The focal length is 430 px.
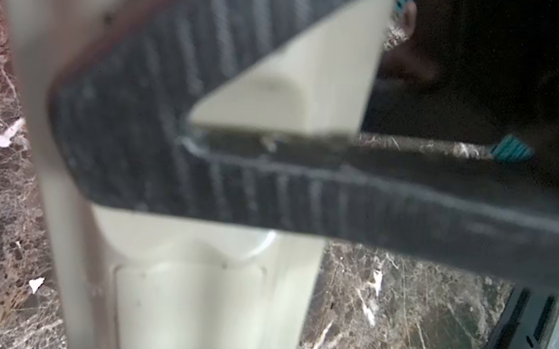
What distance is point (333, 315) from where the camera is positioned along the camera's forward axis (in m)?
0.32

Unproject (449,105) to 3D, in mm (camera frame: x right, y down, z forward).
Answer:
(31, -12, 91)

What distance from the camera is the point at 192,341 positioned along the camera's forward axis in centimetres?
7.2

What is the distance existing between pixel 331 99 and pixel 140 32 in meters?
0.03

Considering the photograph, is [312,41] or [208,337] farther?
[208,337]

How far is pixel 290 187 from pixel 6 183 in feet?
0.71

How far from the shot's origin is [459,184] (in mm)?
55

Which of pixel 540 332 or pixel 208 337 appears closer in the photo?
pixel 208 337

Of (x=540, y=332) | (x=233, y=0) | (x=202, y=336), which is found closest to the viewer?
(x=233, y=0)

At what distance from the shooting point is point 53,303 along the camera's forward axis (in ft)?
0.66

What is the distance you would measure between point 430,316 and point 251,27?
15.10 inches

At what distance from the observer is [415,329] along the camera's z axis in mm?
366

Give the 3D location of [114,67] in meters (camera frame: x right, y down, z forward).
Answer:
(-0.016, -0.010, 0.040)

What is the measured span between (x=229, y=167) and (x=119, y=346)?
0.04 meters

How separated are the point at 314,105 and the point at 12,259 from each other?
0.674 feet

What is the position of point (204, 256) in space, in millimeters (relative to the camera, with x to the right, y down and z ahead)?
(-12, 12, 64)

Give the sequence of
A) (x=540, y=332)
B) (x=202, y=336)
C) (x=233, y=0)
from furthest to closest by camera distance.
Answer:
(x=540, y=332) > (x=202, y=336) > (x=233, y=0)

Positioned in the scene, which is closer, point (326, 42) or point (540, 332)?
point (326, 42)

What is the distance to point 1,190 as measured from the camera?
8.01 inches

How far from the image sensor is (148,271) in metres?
0.06

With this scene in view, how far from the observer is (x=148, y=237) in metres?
0.06

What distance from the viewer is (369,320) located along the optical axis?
0.34 m
